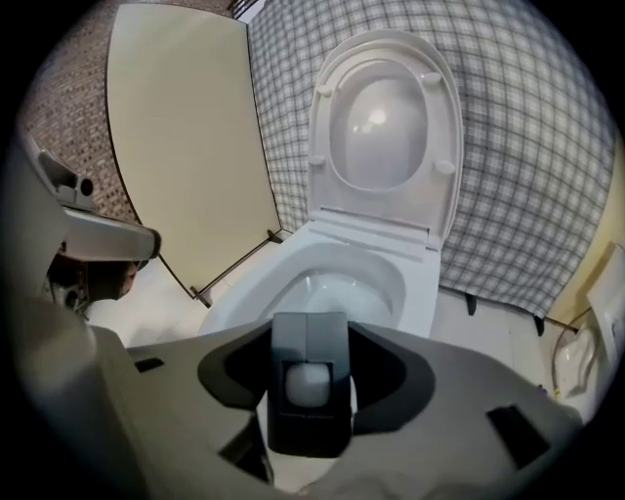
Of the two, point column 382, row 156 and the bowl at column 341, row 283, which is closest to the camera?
point column 382, row 156
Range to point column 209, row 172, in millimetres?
693
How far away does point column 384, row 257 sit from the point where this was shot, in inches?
11.9
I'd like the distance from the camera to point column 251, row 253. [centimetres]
108.0
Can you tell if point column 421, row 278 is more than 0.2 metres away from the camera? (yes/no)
Yes.
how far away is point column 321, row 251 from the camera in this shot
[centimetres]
39.0
